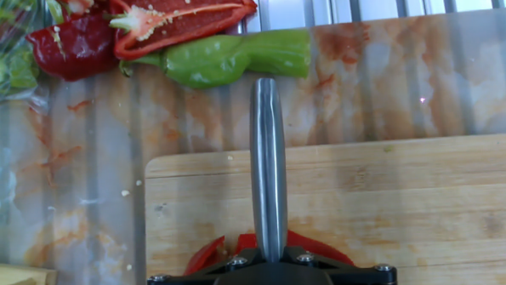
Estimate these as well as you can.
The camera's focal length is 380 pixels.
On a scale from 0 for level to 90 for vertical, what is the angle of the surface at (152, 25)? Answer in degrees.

34°.

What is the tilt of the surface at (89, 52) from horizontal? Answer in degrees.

43°.

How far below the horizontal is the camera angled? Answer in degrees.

78°.

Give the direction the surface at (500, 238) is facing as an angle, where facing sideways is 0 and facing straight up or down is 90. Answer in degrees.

90°.

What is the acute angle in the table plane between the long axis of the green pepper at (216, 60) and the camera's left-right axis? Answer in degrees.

4°.

